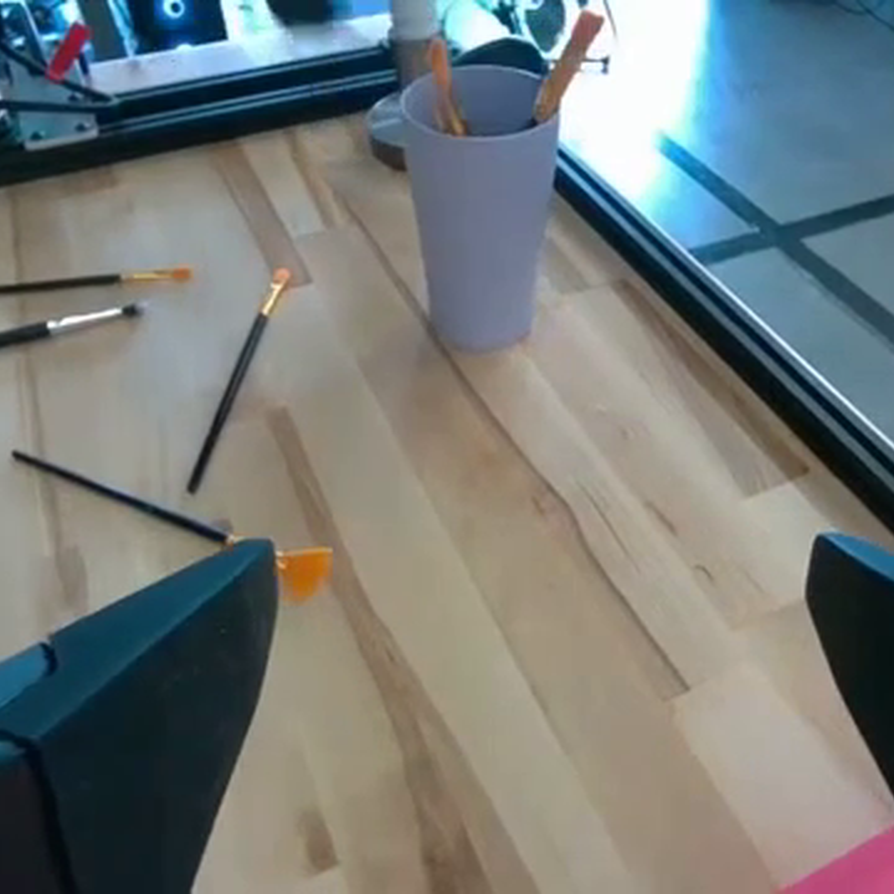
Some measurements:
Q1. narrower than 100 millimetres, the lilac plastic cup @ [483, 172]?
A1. yes

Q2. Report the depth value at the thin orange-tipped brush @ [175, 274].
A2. 498 millimetres

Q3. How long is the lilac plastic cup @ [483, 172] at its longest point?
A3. 144 millimetres

